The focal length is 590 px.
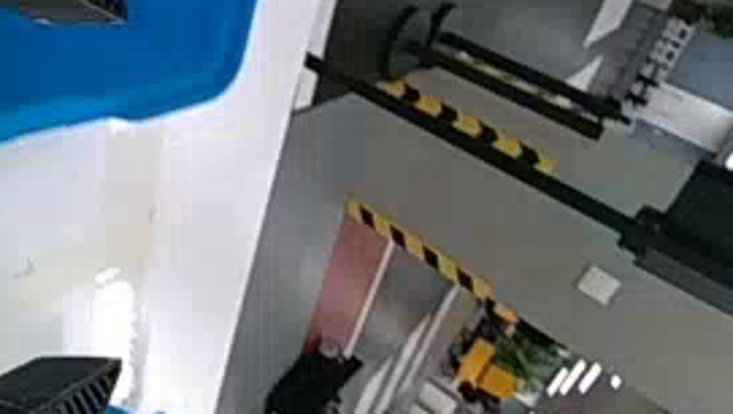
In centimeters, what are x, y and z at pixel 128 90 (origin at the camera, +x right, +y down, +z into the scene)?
(-11.8, -5.7, 28.1)

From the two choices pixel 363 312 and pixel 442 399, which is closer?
pixel 363 312

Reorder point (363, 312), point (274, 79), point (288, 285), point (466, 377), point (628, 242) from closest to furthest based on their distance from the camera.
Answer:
1. point (274, 79)
2. point (628, 242)
3. point (288, 285)
4. point (363, 312)
5. point (466, 377)

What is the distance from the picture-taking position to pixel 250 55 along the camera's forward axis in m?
0.454

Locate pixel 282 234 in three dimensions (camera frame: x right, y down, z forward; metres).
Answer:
(-0.362, 0.115, 2.489)

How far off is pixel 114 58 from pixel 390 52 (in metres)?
2.210

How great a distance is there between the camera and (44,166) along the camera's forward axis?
345 mm

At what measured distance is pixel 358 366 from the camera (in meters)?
3.592

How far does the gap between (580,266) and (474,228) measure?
1.493 ft

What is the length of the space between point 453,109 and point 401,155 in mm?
312

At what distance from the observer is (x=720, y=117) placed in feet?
31.529

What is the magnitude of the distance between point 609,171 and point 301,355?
6.741 feet

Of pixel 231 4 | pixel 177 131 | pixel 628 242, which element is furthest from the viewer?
pixel 628 242

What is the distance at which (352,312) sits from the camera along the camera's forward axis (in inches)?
156.81

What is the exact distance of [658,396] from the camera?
2416mm

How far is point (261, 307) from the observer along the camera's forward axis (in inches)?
105.39

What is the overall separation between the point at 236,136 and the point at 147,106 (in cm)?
20.7

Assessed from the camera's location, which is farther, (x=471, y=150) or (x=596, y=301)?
(x=596, y=301)

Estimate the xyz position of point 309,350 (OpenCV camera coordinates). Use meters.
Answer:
(-0.356, 0.884, 3.604)

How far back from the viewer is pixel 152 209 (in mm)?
452

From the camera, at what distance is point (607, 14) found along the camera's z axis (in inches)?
255.11

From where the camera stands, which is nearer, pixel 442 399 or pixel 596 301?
pixel 596 301

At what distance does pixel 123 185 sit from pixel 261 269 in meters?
2.128
